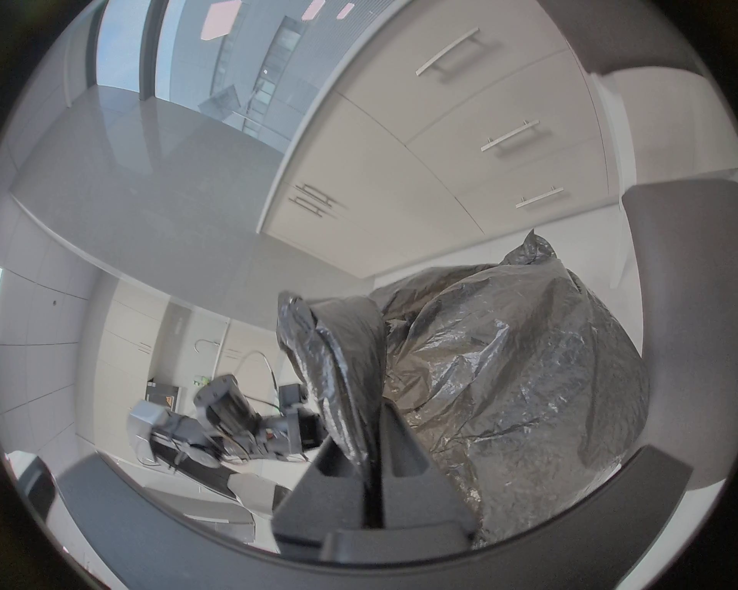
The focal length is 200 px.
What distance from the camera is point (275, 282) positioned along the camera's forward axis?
37.16 inches

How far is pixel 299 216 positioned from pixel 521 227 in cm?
90.0

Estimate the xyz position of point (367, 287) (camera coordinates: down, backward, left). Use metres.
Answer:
(-0.050, -1.295, 0.010)

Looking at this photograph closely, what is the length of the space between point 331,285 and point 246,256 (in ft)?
1.600

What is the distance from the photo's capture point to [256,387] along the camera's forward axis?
2006 mm

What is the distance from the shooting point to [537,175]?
37.9 centimetres

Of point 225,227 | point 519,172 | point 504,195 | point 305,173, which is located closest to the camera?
point 519,172

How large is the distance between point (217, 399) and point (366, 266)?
0.980 meters

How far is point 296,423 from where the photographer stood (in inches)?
7.83

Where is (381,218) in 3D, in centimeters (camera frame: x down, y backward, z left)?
(-28.6, -71.3, -4.7)

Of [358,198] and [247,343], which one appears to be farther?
[247,343]

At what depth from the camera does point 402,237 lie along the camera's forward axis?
79.6 centimetres

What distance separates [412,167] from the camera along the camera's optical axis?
1.588 ft

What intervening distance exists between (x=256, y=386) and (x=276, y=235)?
6.282ft

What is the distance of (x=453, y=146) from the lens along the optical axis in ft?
1.291

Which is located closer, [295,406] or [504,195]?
[295,406]

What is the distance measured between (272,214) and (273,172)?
44.6 cm

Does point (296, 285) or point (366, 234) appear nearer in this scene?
point (366, 234)

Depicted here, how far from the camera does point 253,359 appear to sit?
204.6cm

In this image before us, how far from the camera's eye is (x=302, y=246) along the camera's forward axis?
3.321 ft

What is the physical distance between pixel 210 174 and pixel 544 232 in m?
1.550

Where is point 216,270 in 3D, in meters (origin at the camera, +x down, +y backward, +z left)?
(-0.116, -0.772, 0.701)

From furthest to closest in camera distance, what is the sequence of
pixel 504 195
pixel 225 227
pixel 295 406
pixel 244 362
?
pixel 244 362 → pixel 225 227 → pixel 504 195 → pixel 295 406
